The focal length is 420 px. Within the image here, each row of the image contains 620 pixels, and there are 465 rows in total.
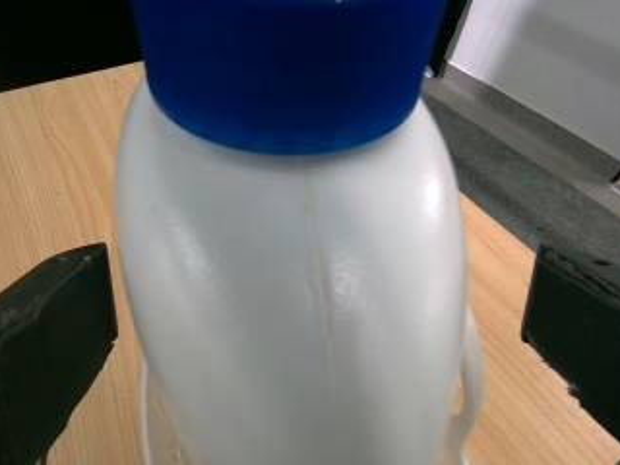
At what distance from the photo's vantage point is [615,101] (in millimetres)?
1249

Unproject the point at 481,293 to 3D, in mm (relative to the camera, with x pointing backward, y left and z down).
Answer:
(-299, -118, 42)

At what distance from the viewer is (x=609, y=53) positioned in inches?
47.88

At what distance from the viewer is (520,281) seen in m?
0.308

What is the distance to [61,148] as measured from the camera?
360mm

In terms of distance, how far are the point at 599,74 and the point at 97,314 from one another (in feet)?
5.031

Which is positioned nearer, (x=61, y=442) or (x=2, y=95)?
(x=61, y=442)

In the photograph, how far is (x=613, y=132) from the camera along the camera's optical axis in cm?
128.2

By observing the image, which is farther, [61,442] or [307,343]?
[61,442]

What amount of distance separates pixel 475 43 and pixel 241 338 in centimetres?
174.4

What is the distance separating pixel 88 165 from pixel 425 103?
4.708 ft

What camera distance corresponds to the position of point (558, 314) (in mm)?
81

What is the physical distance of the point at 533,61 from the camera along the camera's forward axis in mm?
1397

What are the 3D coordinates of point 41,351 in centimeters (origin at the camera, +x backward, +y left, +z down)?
(-6.1, 4.1, 1.8)

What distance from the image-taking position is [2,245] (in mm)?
285

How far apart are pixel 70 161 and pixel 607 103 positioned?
1.433 meters

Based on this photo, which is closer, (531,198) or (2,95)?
(2,95)

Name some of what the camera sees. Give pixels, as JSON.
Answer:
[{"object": "white bottle", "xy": [287, 291]}]
